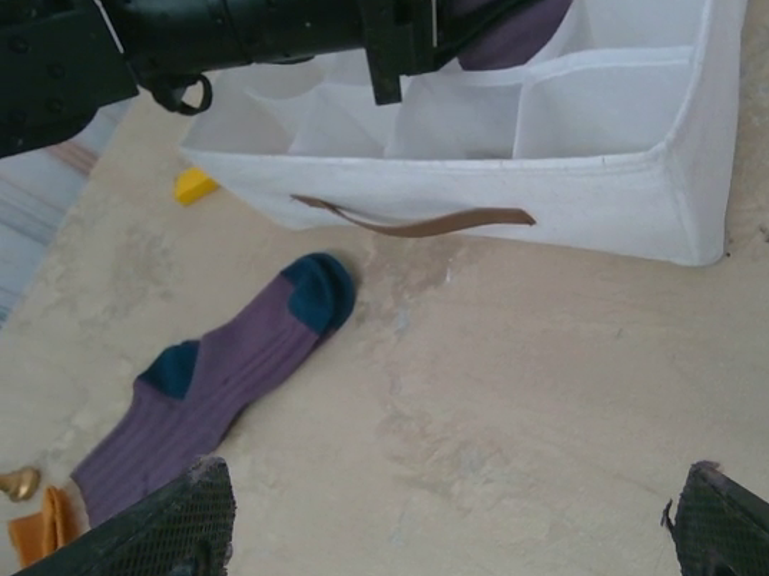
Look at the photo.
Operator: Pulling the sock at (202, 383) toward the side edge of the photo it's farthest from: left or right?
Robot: Right
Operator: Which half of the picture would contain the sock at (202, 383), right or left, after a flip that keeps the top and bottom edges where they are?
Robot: Right
